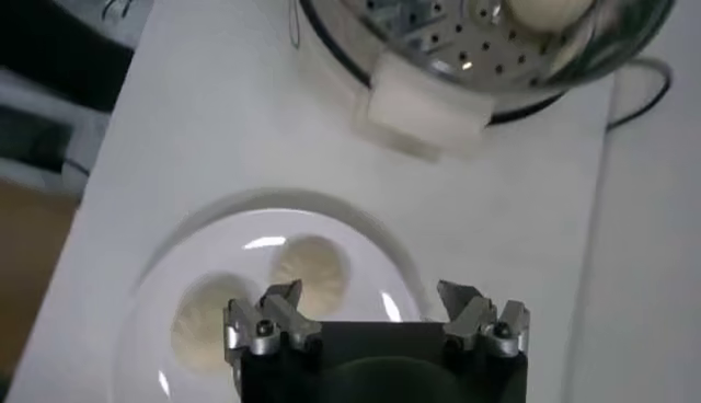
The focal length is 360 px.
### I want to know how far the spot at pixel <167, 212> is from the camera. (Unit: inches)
Roughly 14 in

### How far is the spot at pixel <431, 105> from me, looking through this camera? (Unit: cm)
Roughly 27 cm

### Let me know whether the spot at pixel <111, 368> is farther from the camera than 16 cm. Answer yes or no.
Yes

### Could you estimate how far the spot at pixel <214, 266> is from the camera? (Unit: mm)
Roughly 355 mm

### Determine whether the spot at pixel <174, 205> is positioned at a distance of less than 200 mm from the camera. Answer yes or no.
No

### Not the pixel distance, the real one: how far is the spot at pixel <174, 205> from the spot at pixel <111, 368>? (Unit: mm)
Roughly 167 mm

